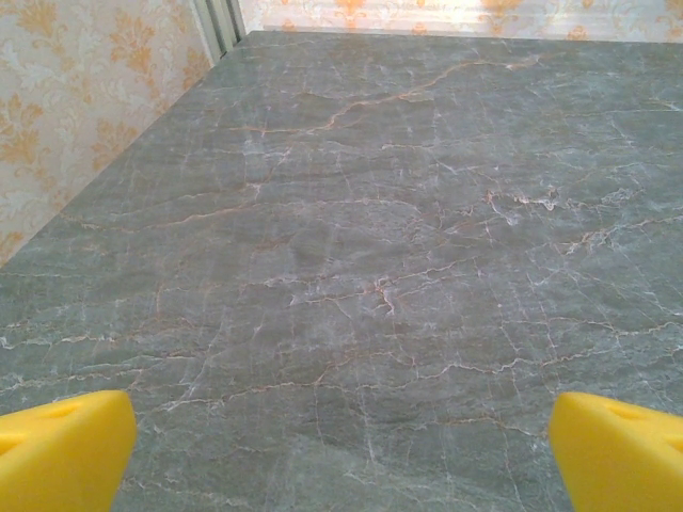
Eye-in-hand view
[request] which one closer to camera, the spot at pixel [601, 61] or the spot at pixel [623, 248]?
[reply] the spot at pixel [623, 248]
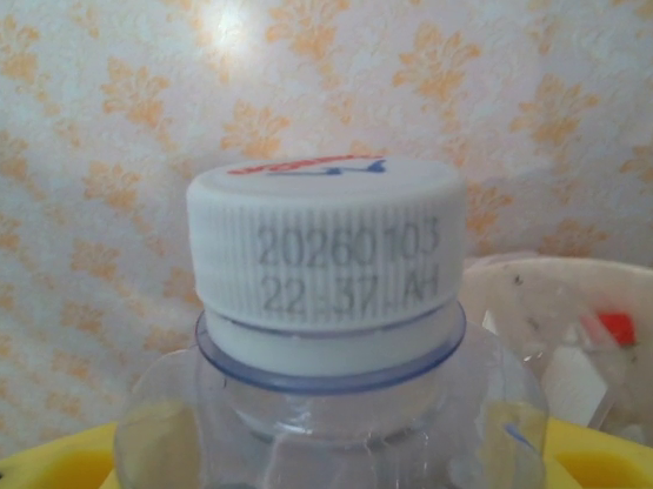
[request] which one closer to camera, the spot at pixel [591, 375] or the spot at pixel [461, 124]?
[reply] the spot at pixel [591, 375]
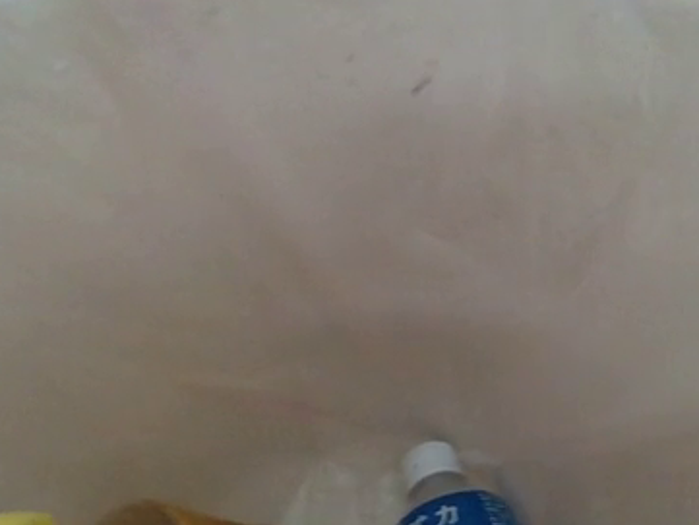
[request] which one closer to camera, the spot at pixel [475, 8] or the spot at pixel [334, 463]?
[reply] the spot at pixel [475, 8]
